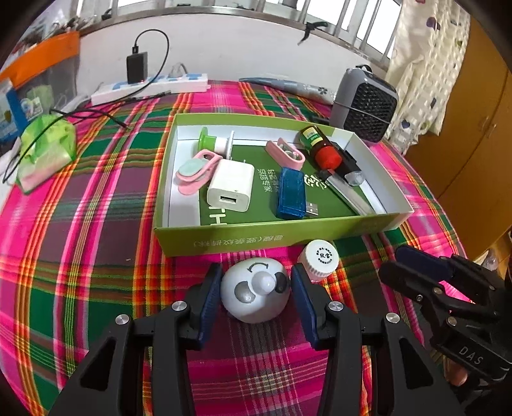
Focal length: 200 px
Between the white charger at pixel (230, 188) and the green-walled box at pixel (191, 236), the one lying at greater depth is the white charger.
Weighing the white round gadget at pixel (255, 288) against the small white cap at pixel (319, 257) for camera distance, the nearer is the white round gadget.
Edge to edge, the white charger at pixel (230, 188) spans 0.031m.
The straight-line distance between the green-walled box at pixel (191, 236) and the white round gadget at pixel (255, 288) is 0.046m.
